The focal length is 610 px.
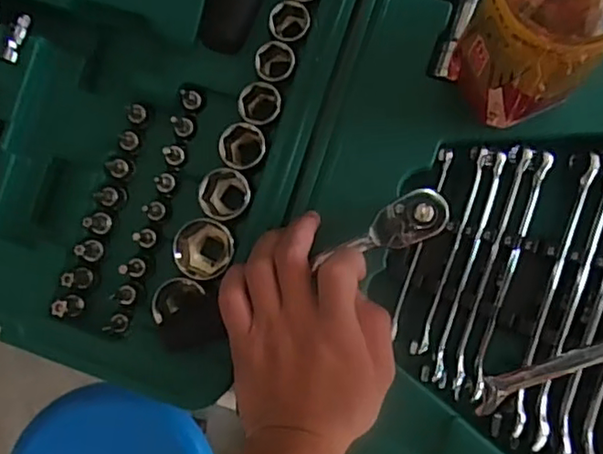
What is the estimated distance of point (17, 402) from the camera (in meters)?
1.270

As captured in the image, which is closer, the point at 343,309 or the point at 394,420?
the point at 343,309

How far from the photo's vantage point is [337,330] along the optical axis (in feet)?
1.162

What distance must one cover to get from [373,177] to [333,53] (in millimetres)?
87

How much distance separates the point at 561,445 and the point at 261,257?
0.219 metres

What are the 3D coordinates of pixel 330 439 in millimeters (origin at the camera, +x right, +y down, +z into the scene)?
(17, 126, 364)

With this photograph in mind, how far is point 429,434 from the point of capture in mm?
387

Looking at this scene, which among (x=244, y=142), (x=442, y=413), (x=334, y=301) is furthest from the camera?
(x=244, y=142)

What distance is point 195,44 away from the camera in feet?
1.393

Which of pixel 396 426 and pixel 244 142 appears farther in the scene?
pixel 244 142

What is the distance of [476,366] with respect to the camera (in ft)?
1.307

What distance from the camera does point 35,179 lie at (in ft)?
1.468

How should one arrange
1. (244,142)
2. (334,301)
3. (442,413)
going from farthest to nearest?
(244,142) > (442,413) > (334,301)

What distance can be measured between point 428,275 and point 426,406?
84 millimetres

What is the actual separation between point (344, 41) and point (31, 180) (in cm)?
24.5

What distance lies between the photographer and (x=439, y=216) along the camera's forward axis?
370 millimetres

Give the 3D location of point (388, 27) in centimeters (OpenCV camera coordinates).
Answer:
(5.8, -13.2, 40.6)

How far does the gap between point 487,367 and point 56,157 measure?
0.338 meters

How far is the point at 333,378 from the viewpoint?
35.9 centimetres

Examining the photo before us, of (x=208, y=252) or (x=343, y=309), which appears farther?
(x=208, y=252)

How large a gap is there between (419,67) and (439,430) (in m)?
0.234

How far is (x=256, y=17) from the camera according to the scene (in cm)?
42.7

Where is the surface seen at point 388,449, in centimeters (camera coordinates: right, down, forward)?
(5.5, 14.0, 38.7)
